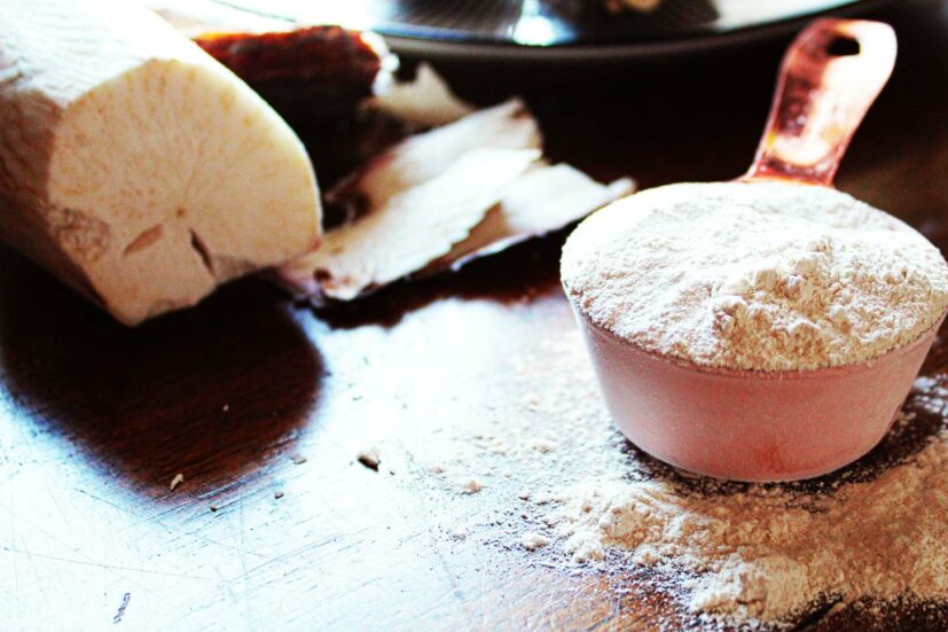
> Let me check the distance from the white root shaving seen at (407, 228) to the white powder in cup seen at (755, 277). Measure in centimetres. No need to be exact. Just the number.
12
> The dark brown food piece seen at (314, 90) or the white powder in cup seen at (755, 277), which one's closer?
white powder in cup
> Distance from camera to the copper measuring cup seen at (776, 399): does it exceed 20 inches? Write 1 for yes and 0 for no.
0
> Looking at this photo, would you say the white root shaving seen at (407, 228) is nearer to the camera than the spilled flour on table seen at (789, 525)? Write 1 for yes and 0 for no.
0
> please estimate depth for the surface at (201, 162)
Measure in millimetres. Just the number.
367
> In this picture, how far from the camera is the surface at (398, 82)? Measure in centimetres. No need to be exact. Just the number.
48
